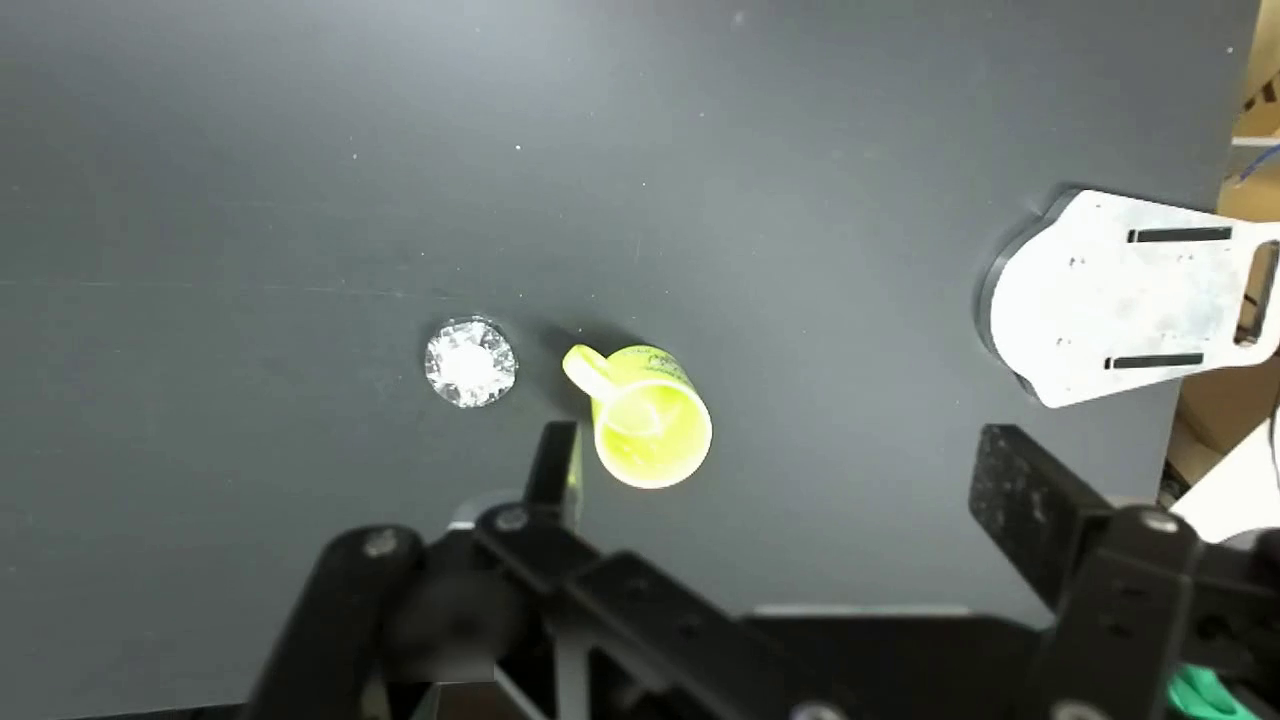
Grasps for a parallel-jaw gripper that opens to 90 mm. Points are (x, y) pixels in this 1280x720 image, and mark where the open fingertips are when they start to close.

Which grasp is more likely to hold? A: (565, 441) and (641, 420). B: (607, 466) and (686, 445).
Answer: A

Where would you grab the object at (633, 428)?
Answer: [[586, 415], [701, 390]]

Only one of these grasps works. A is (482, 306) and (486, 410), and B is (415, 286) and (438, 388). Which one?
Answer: A

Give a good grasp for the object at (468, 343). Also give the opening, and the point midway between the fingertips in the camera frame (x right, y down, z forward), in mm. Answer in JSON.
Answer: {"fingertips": [[416, 344], [525, 375]], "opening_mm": 90, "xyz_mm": [-140, -3, 596]}

